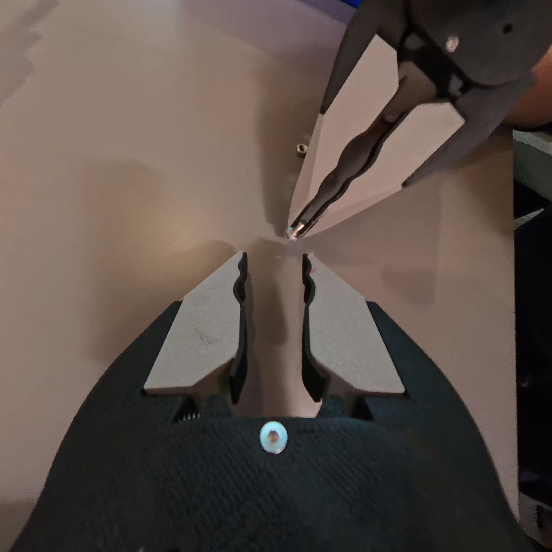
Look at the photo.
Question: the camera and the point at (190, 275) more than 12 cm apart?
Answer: yes

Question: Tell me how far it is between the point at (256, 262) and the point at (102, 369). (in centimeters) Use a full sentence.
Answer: As the crow flies, the point at (256, 262) to the point at (102, 369) is 11.7 cm.

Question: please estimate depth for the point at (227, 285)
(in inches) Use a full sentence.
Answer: The depth of the point at (227, 285) is 4.1 in.

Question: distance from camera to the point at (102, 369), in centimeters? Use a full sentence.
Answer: In camera coordinates, the point at (102, 369) has a depth of 13.8 cm.

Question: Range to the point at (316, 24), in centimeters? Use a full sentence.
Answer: Looking through the camera, the point at (316, 24) is about 25.0 cm away.

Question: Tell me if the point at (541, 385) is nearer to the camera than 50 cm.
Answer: yes

